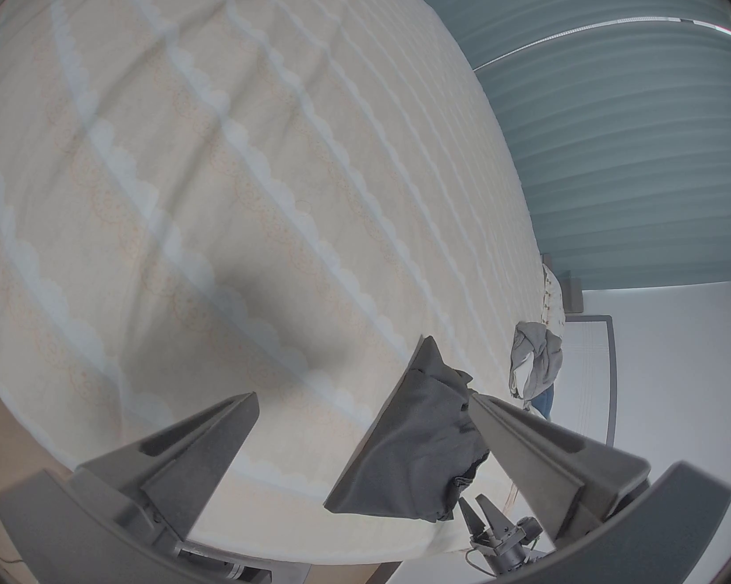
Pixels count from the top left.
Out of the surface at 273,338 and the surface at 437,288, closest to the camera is the surface at 273,338.
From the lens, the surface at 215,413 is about 0.065 metres away.
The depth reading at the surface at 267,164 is 0.141 metres.
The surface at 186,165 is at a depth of 0.104 metres.
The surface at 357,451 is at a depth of 0.184 metres.
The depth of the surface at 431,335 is 0.270 metres.
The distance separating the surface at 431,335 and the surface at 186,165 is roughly 0.280 metres.
